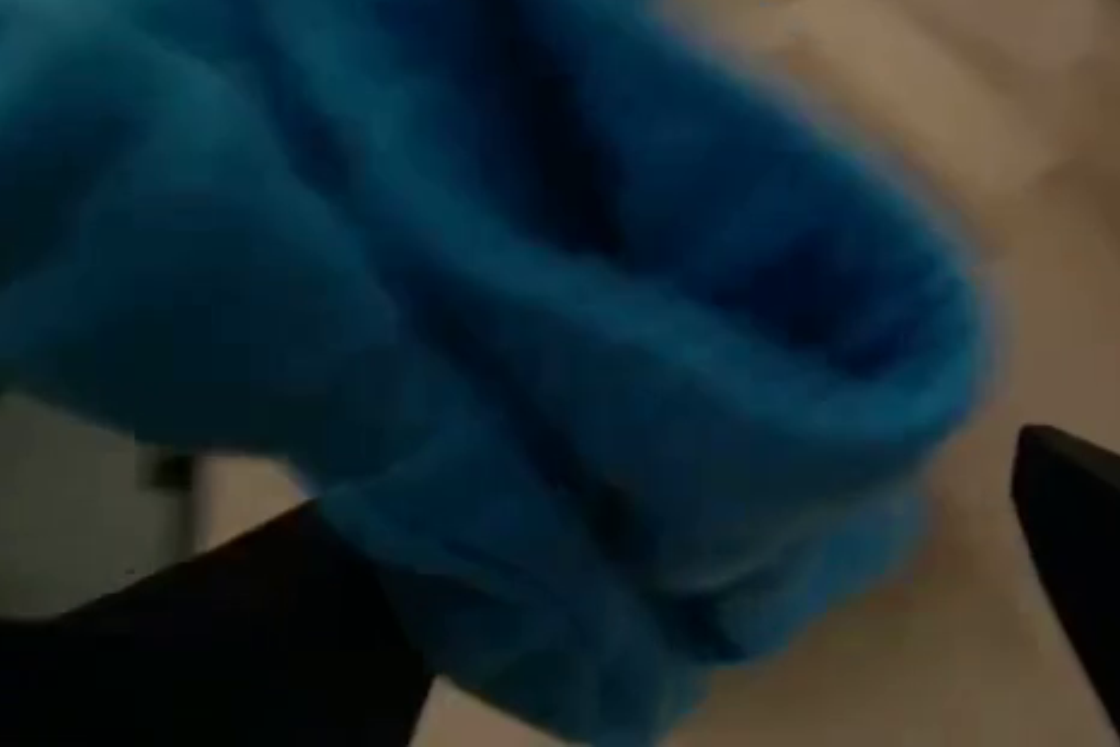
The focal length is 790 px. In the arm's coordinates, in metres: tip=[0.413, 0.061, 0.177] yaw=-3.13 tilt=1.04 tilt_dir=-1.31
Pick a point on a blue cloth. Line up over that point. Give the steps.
Blue cloth: pixel (505, 291)
Where the gripper would land: (752, 452)
Offset right in the image ≈ -0.003 m
Offset up in the image ≈ -0.011 m (measured parallel to the ground, though from here the point appears above the landing spot)
Image right, in the arm's axes = (cos(yaw), sin(yaw)) = (cos(-3.13), sin(-3.13)) = (-1.000, -0.012)
Image up, in the arm's axes = (-sin(yaw), cos(yaw)) = (0.012, -1.000)
Move = offset right · image right + offset up · image up = -0.003 · (-1.000, -0.012) + (-0.011) · (0.012, -1.000) = (0.003, 0.011) m
New position = tip + move = (0.413, 0.061) + (0.003, 0.011) = (0.416, 0.072) m
Distance to move = √(0.003² + 0.011²) = 0.011 m
Lined up already (within 0.02 m)? 0.011 < 0.02, so yes
